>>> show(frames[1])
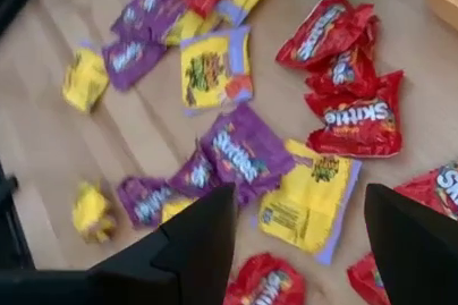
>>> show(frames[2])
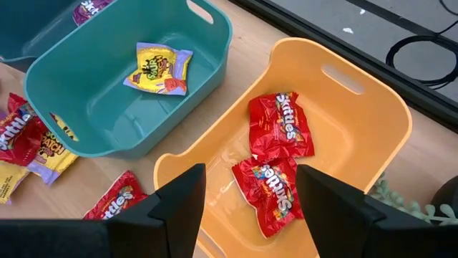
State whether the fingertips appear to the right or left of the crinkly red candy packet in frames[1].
Left
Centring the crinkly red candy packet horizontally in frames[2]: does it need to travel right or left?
Right
